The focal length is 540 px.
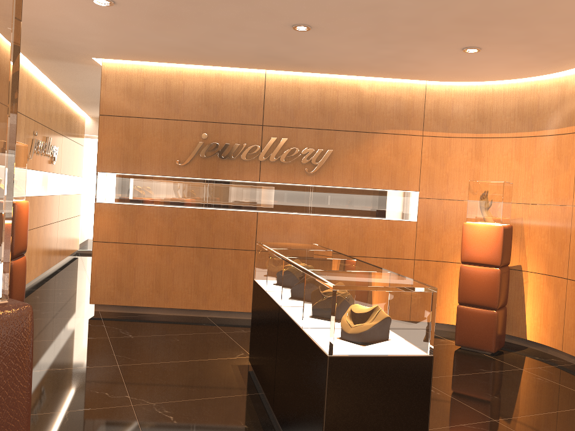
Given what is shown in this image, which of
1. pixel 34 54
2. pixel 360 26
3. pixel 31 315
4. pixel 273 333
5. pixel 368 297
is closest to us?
pixel 31 315

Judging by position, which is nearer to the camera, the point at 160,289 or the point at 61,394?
the point at 61,394

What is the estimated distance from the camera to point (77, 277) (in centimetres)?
979

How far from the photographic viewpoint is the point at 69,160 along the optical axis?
37.3 feet

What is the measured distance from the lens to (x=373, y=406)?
115 inches

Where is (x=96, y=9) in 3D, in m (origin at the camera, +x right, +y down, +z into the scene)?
(-1.78, -1.92, 5.06)

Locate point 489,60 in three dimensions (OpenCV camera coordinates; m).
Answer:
(2.23, -1.71, 5.99)

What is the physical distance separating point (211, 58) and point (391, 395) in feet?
16.1

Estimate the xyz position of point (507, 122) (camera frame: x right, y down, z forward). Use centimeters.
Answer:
(280, -119, 694)

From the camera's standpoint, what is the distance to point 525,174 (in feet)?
22.2

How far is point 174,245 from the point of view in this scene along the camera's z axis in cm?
723

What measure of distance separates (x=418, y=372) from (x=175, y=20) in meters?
3.99

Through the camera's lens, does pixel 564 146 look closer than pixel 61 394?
No

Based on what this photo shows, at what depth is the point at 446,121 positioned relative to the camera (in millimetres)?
7249

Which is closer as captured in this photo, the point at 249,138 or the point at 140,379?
the point at 140,379

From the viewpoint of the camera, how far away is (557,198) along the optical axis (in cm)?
638

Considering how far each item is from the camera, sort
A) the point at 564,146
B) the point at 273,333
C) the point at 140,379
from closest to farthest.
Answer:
the point at 273,333
the point at 140,379
the point at 564,146

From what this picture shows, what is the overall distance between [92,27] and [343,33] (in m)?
2.61

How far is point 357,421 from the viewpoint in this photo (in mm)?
2914

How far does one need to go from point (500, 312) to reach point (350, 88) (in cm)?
338

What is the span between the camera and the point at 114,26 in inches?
220

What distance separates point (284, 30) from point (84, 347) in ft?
12.5

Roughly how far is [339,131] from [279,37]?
1.95 m
